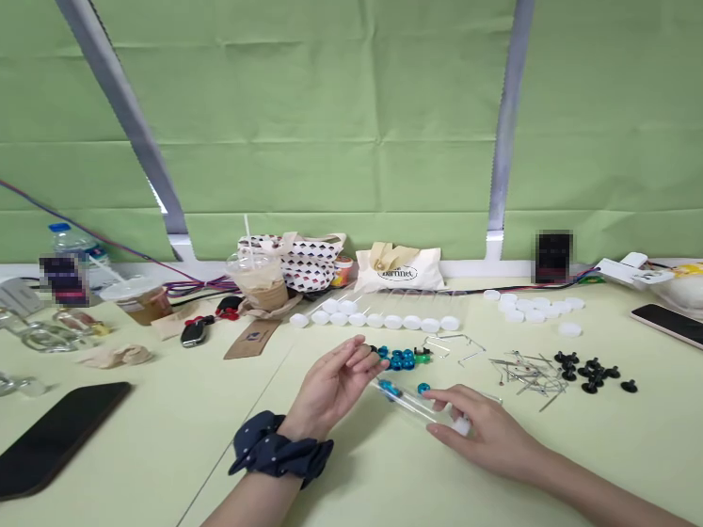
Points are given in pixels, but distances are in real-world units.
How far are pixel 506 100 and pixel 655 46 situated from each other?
0.747ft

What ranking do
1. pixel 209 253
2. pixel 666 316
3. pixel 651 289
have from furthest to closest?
pixel 209 253, pixel 651 289, pixel 666 316

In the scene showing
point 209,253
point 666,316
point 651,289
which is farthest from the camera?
point 209,253

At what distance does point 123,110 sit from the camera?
68.6 cm

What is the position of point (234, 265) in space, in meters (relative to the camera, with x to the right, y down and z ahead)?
(-0.203, 0.004, 0.599)

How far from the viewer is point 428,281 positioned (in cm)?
66.4

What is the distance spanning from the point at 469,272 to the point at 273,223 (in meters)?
0.481

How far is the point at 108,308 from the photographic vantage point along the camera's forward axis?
2.392ft

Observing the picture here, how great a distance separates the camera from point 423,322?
21.37 inches

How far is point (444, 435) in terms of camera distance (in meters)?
0.302

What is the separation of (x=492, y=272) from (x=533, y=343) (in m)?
0.242

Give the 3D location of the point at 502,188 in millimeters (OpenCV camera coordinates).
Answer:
(341, -226, 617)

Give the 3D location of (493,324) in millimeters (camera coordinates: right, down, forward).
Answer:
(268, 152, 528)

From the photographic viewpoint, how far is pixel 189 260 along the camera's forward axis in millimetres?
874

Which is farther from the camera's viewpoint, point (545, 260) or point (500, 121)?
point (545, 260)

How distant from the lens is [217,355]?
588mm

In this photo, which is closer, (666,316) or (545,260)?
(666,316)

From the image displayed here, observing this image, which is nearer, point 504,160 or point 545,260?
point 504,160

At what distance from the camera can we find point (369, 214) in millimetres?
673

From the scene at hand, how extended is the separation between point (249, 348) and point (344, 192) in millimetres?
439

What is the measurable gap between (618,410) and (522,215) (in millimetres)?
472

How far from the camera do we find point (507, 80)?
48.4 centimetres

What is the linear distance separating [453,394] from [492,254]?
44.3 cm
